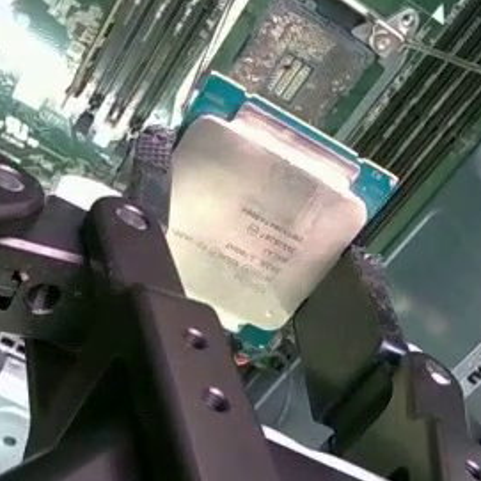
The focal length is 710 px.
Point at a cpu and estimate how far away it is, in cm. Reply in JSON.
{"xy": [267, 219], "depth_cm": 14.6}
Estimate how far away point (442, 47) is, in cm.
29.8
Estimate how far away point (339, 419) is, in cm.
13.0
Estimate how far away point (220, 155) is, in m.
0.14
